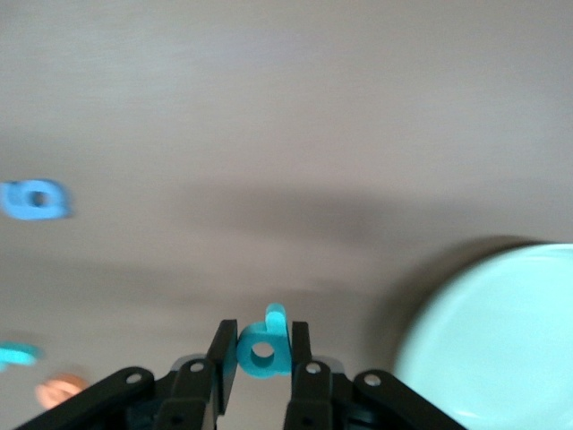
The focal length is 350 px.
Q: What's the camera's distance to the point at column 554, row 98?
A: It's about 8.8 inches away.
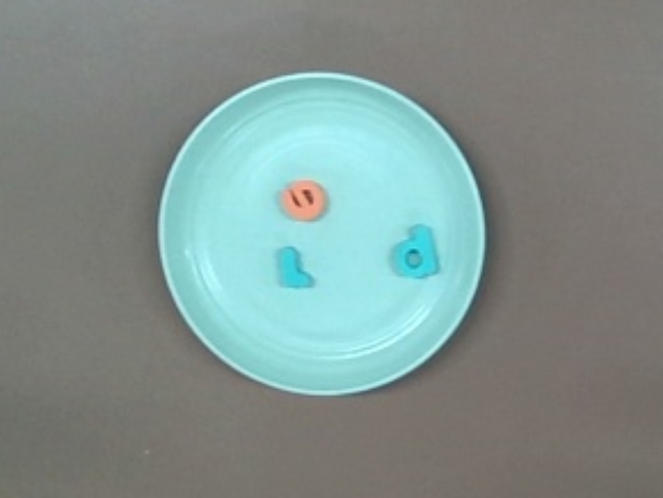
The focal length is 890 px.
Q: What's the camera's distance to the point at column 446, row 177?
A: It's about 21.4 inches away.
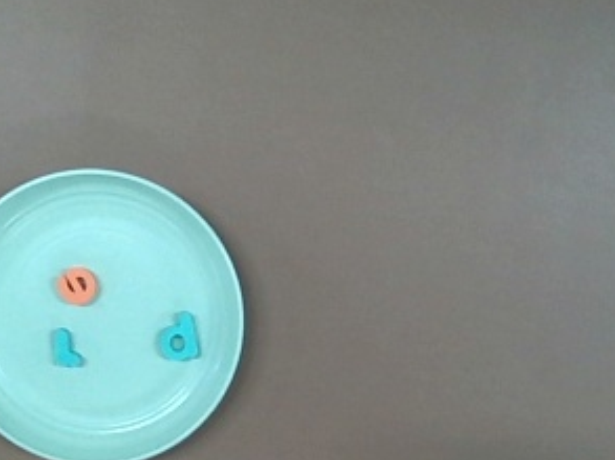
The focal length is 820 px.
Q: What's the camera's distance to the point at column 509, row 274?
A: It's about 22.5 inches away.
